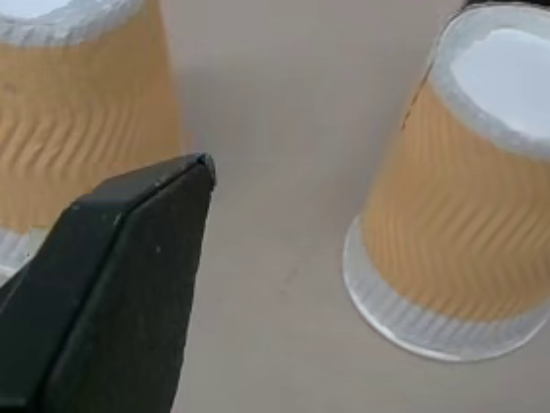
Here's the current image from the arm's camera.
### Depth check: is pixel 398,38 in front of pixel 12,22 from the camera's point of view? Return a boolean.
false

### what depth is pixel 55,402 at
Use cm. Tell me briefly.
6.4cm from the camera.

### Let me know the depth of pixel 137,271. Use cm. Tell me briefly.
7.9cm.

### I want to know how far pixel 460,38 is from the camera. Use cm. Tell me briefly.
18.7cm, roughly.

### How far is pixel 298,214 from where the picture was taken? Use cm. Tell me briefly.
Around 25.5cm.

### Calculate the distance from pixel 55,402 to pixel 460,38. Use cm. Tell me briefly.
Somewhere around 14.9cm.

### i need the depth for pixel 318,169
Use cm. Tell me briefly.
Maybe 26.6cm.

